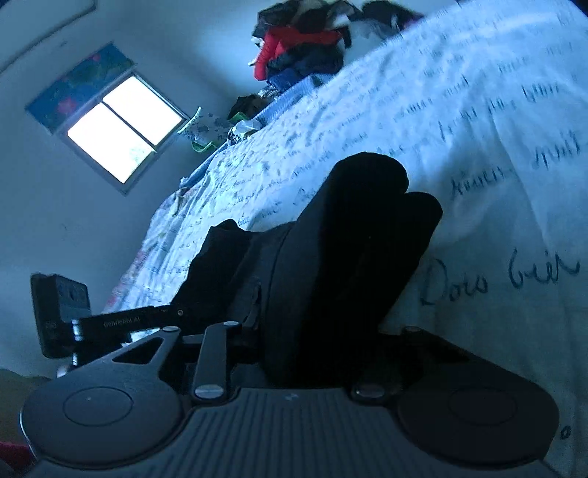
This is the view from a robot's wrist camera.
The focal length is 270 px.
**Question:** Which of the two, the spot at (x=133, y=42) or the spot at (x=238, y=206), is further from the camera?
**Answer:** the spot at (x=133, y=42)

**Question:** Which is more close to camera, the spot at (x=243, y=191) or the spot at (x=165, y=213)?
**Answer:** the spot at (x=243, y=191)

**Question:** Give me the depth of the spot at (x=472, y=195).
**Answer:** 11.7 cm

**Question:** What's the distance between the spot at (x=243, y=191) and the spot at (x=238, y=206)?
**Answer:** 4.6 cm

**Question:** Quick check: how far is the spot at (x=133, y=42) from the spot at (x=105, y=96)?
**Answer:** 91.6 cm

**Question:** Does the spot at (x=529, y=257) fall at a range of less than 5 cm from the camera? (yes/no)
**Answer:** no

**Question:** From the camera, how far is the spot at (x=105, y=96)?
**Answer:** 220.5 cm

